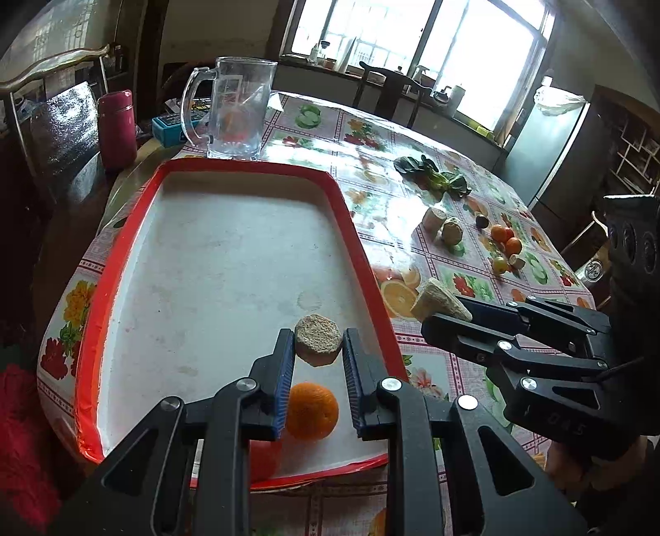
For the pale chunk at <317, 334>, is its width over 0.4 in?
yes
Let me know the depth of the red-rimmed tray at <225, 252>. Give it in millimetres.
That's 215 mm.
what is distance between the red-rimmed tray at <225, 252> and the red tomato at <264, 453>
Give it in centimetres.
Around 16.6 cm.
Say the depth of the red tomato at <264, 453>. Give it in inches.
Around 4.1 in.
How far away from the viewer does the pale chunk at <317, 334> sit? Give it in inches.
About 4.6 in.
